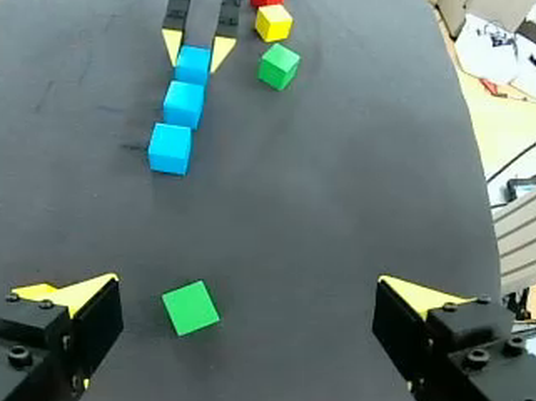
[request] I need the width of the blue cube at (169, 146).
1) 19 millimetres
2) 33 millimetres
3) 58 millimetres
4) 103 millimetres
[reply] 2
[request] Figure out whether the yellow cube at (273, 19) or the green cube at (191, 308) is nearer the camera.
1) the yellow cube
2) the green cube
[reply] 2
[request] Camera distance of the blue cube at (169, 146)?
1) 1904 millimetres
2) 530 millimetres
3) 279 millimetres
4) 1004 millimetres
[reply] 3
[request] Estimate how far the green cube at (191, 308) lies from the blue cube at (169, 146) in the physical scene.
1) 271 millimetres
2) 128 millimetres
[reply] 2
